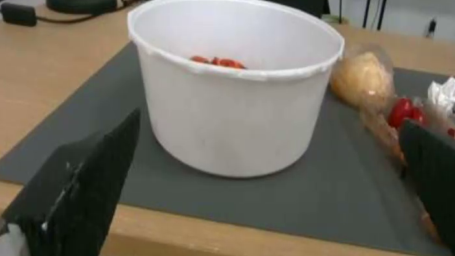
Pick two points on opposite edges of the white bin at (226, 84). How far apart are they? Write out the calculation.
Actual span ~ 16.7 cm
Edge pixels: (141, 66), (320, 105)
Span in the image = sqrt((320 - 141)**2 + (105 - 66)**2) = 183 px
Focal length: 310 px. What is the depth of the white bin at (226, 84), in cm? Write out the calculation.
Depth = focal length * actual span / span in the image = 310 * 16.7 / 183 = 28.3 cm
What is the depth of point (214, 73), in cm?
23.4
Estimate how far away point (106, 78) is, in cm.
41.6
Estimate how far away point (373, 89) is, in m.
0.414
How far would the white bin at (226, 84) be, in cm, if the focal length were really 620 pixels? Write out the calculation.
Depth = focal length * actual span / span in the image = 620 * 16.7 / 183 = 56.6 cm
